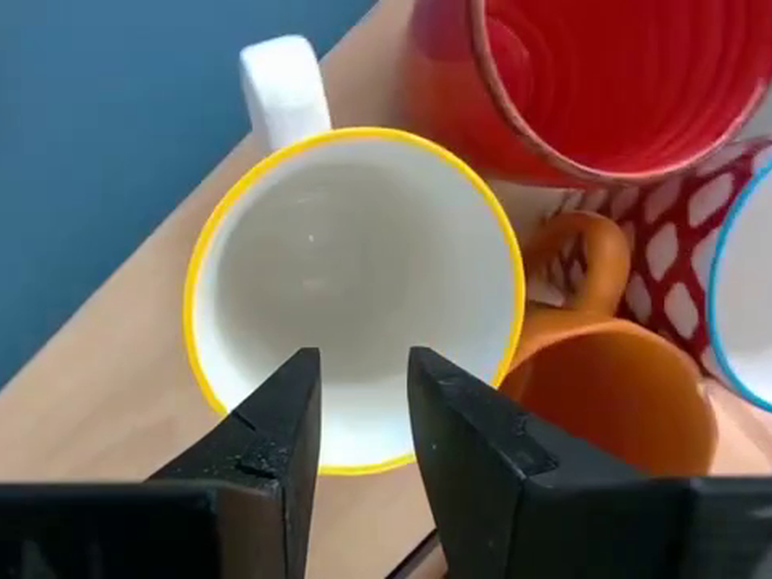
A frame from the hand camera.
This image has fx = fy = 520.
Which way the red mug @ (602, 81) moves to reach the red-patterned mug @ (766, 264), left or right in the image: right.
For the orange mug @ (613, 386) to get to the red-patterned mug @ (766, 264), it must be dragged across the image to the right.
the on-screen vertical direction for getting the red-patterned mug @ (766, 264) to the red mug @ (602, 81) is up
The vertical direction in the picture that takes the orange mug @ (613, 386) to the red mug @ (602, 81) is up.
